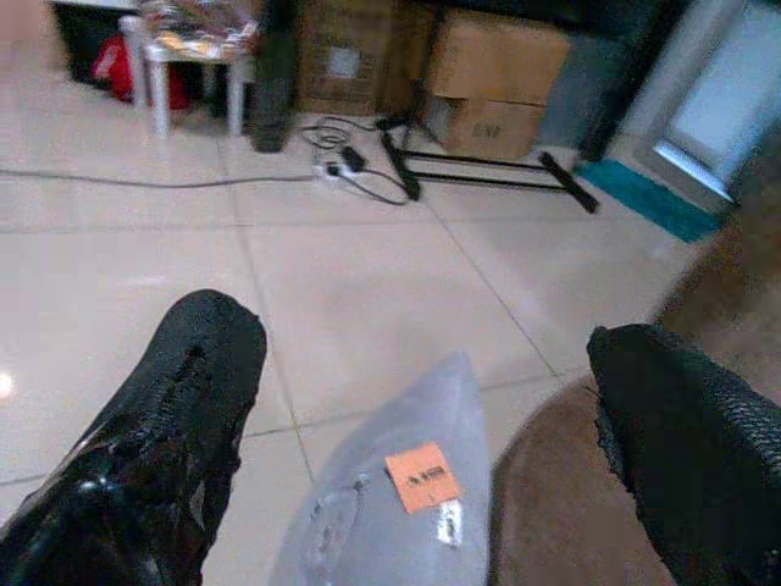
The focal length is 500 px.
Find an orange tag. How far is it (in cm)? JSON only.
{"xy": [421, 475], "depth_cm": 37.2}
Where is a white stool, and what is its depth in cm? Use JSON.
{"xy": [137, 48], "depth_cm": 132.0}
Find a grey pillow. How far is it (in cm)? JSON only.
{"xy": [354, 536], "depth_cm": 35.6}
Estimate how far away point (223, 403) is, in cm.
7.7
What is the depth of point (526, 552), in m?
0.365
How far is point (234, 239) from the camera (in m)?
1.100
